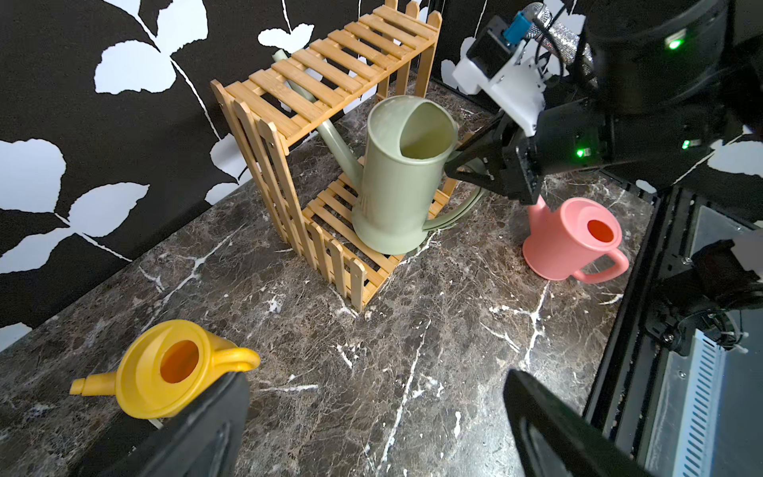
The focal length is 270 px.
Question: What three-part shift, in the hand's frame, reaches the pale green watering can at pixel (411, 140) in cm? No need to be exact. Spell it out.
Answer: Right: five centimetres / up: two centimetres / forward: thirty-three centimetres.

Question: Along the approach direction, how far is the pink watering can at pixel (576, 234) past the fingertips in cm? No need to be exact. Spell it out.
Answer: Thirty centimetres.

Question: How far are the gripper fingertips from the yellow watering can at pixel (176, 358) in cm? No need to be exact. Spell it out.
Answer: Thirty-three centimetres.

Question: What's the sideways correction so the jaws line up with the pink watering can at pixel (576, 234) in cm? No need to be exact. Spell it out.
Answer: Right: thirty-one centimetres.

